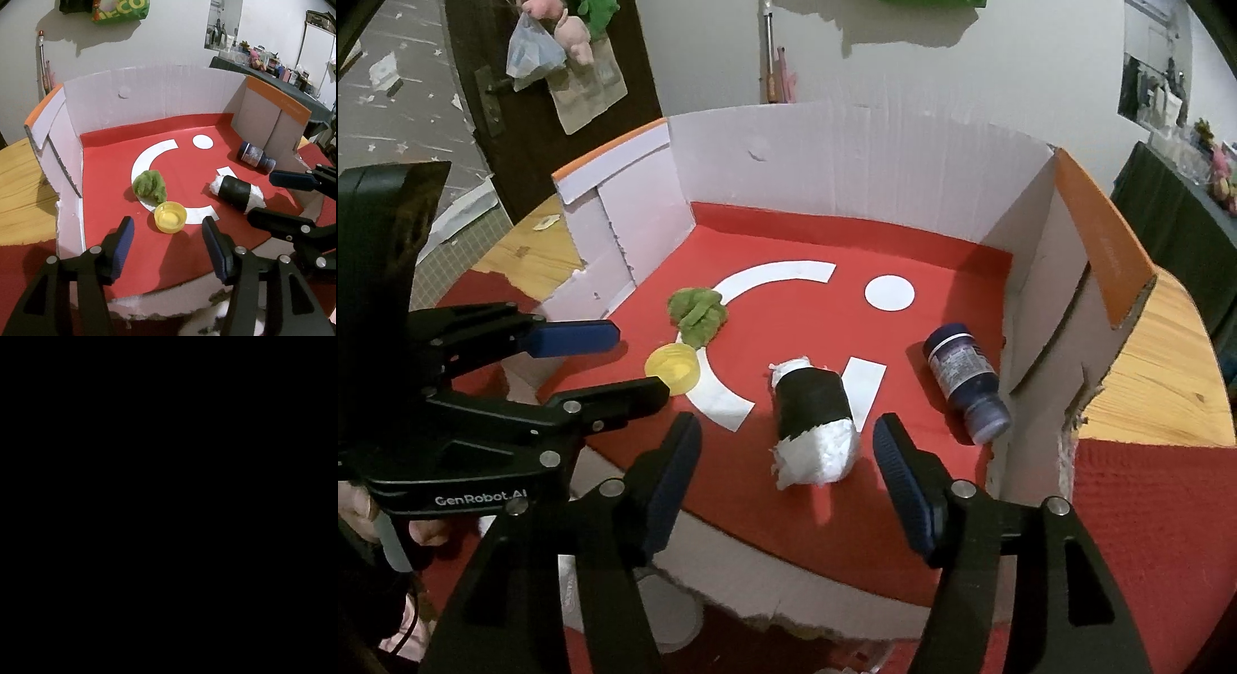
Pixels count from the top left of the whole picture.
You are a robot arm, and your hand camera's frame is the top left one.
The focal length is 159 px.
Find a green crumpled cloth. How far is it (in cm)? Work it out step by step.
Location: (150, 185)
Endpoints: (136, 196), (164, 181)
Span in pixels = sqrt((164 - 136)^2 + (196 - 181)^2) = 32 px
Actual span ≈ 3.2 cm
Distance from the camera = focal length * actual span / span in pixels = 159 * 3.2 / 32 = 15.9 cm
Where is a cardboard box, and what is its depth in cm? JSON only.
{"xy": [162, 98], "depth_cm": 20.3}
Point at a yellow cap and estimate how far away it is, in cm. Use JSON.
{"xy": [170, 217], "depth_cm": 14.8}
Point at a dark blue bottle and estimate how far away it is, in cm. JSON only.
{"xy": [255, 156], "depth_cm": 19.4}
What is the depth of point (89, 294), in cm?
4.5
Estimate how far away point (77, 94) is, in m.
0.151
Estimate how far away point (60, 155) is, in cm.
12.3
